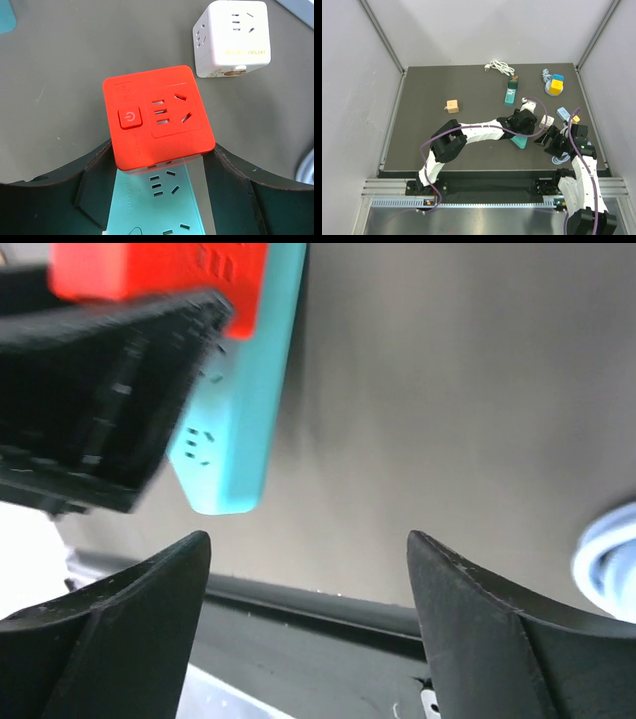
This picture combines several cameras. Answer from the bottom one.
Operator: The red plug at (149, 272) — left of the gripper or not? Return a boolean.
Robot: True
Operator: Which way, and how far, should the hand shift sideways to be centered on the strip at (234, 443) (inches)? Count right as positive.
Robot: -1.4
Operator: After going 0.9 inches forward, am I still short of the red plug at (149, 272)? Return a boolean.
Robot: True
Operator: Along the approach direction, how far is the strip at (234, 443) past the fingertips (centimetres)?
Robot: 5.8
